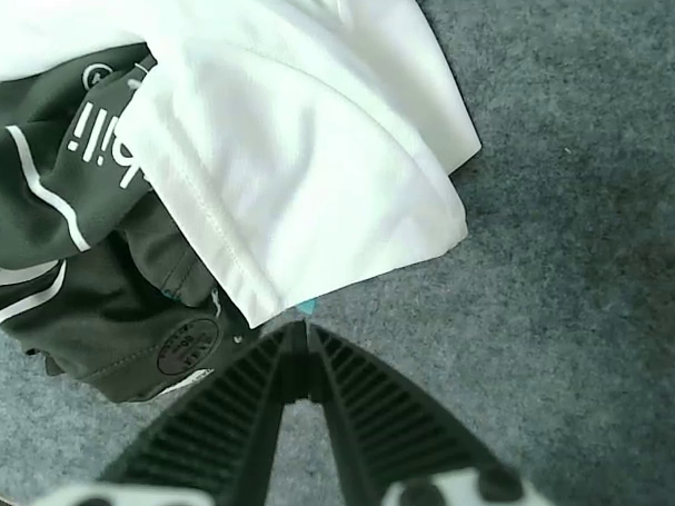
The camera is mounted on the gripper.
Seen from the camera, pixel (510, 395) lies at a depth of 25.0 cm.
The distance from the camera to pixel (29, 446) is 27.9 cm.
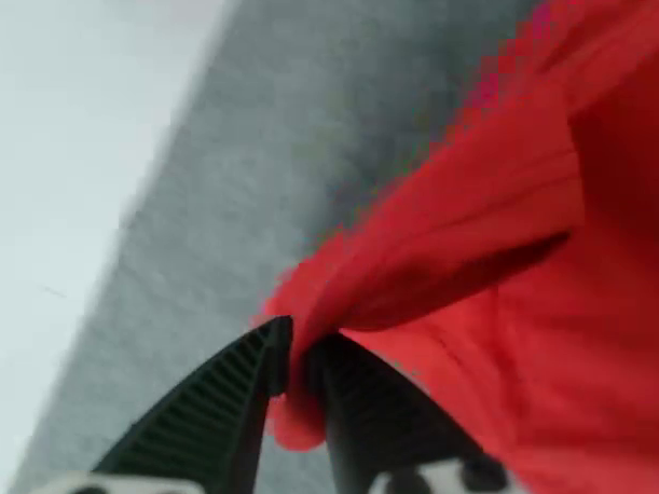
Seen from the camera, pixel (145, 81) lies at a depth of 29.2 cm.
The distance from the camera to pixel (60, 192) is 29.9 cm.
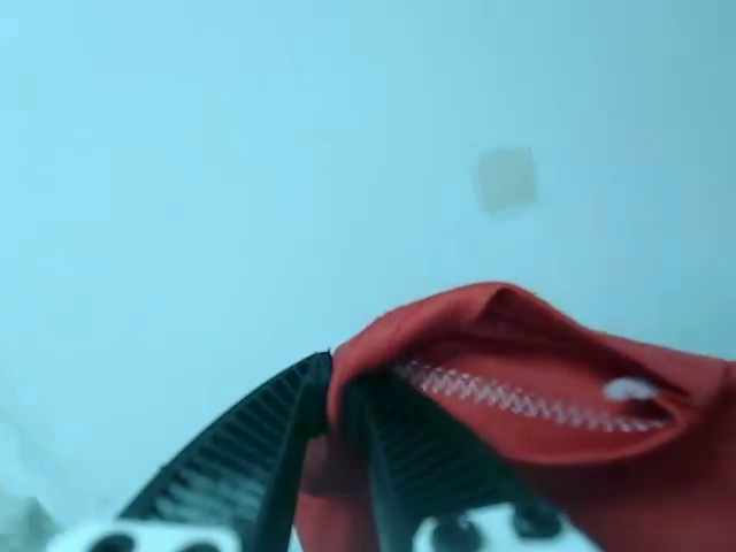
Seen from the camera, pixel (721, 50) lies at a depth of 52.1 cm.
The distance from the camera to pixel (176, 381) is 52.7 cm.
